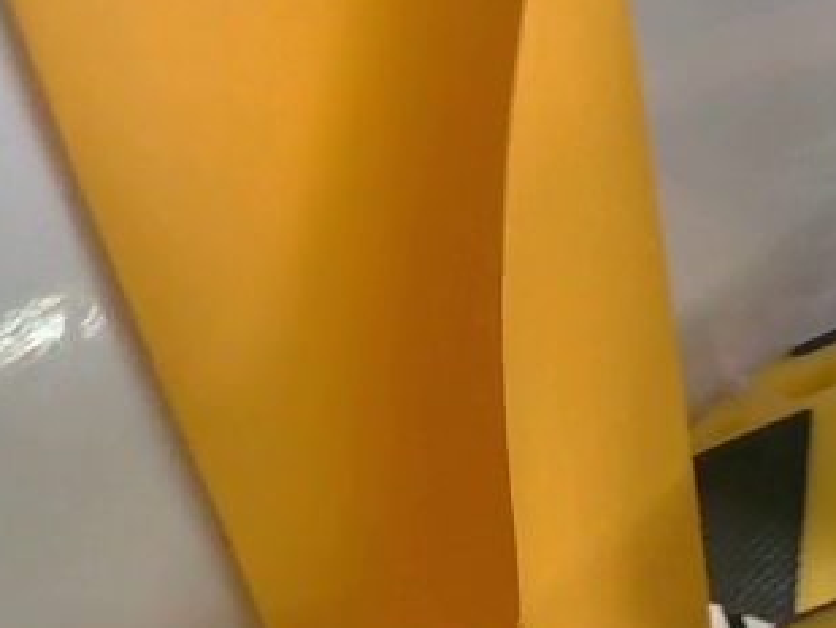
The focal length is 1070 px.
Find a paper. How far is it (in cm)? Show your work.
Pixel: (355, 123)
Edge pixels: (166, 395), (654, 209)
Size in pixels = sqrt((654 - 166)**2 + (395 - 209)**2) = 522 px
Actual size ~ 5.1 cm
Depth = focal length * actual size / size in pixels = 1070 * 5.1 / 522 = 10.5 cm
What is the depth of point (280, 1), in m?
0.108
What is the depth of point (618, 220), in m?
0.106
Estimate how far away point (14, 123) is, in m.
0.093
